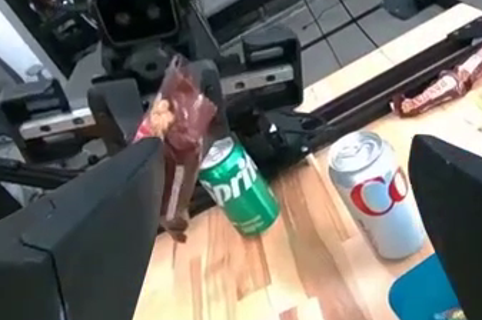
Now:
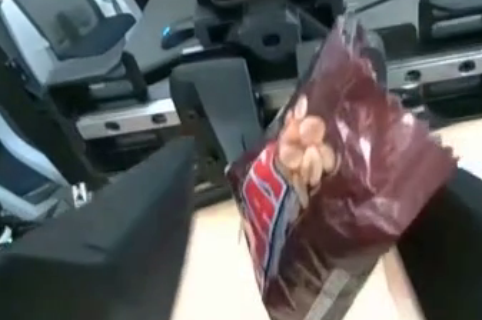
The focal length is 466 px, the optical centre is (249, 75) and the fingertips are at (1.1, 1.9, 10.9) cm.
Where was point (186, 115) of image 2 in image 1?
[99, 115]
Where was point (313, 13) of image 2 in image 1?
[176, 49]
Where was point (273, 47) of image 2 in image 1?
[153, 71]
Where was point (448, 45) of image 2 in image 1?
[261, 66]
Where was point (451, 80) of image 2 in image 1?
[266, 87]
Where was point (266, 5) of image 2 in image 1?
[147, 45]
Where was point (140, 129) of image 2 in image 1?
[65, 129]
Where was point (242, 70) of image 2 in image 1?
[133, 85]
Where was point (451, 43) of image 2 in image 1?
[263, 65]
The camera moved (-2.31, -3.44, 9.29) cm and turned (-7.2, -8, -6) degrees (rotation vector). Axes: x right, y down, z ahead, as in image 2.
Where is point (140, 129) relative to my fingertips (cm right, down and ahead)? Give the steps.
Match in image 1: (65, 129)
Lens distortion: small
With the camera's turn undone = (65, 129) rotated by (7.2, 8, 6) degrees = (136, 54)
Shift in y = 54 - 129 = -75 px
Pixels from centre = 54 - 75 = -21 px
Depth = (focal length · move down - pixels from centre · move ahead) / shift = (466 · (-3.44) - (-21) · 9.29) / (-75) = (-1603.04 - (-195.09)) / (-75) = -1407.95 / (-75) = 18.8 cm
Right of the camera = (x - centre x) · depth / focal length = (140 - 249) · 18.8 / 466 = -4.4 cm
Down from the camera = (y - centre y) · depth / focal length = (129 - 75) · 18.8 / 466 = 2.2 cm
Offset = (right, down, depth) - fingertips = (-4.4, 2.2, 18.8) - (1.1, 1.9, 10.9) = (-5.5, 0.3, 7.9) cm
Would the fingertips close on that exact spot? no
